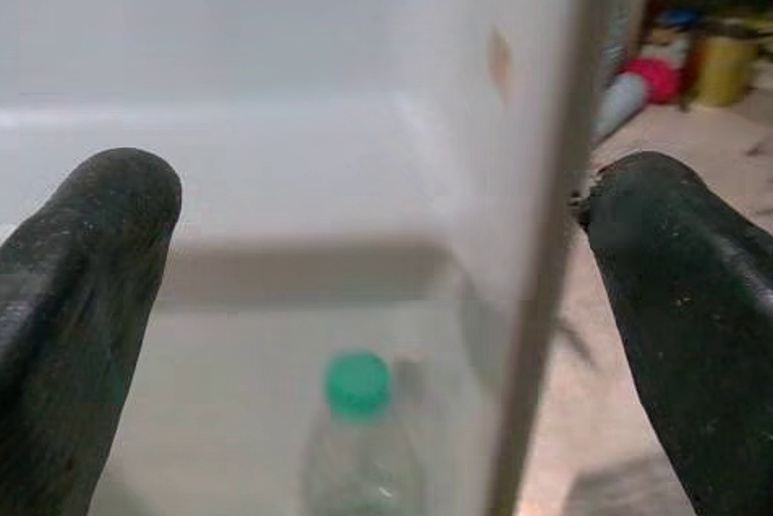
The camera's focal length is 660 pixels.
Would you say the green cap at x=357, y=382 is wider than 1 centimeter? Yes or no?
Yes.
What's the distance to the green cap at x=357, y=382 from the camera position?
It's 26.9 centimeters away.
